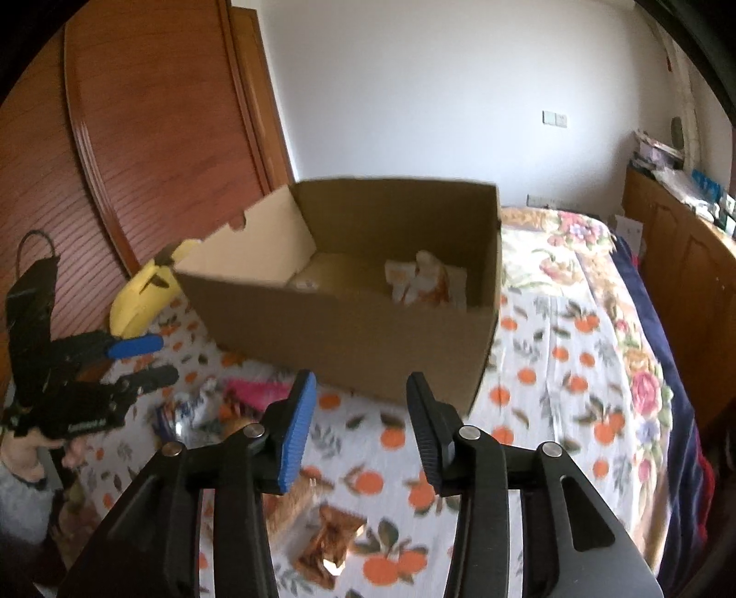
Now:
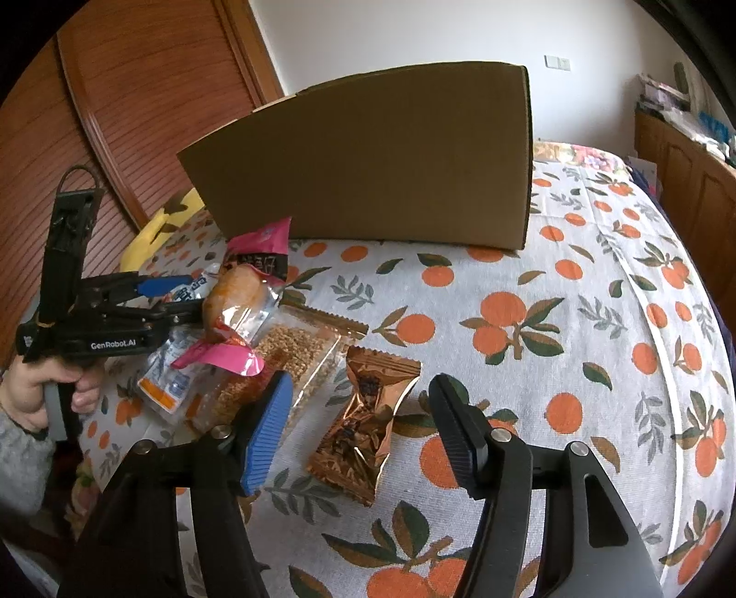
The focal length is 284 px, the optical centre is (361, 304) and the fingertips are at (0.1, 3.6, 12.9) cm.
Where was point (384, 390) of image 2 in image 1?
[342, 532]
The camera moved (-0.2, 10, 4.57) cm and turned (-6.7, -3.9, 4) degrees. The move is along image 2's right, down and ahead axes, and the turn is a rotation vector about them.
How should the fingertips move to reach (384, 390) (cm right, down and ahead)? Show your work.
Match in image 1: (342, 532)
Lens distortion: too large to triangulate
Depth ≈ 11.4 cm
Right of the camera ≈ 1.0 cm
Down from the camera ≈ 3.6 cm
Offset = (right, down, depth) - fingertips = (1.0, 3.6, 11.4) - (0.1, 3.6, 12.9) = (0.9, 0.0, -1.5) cm
Between the fingers? yes
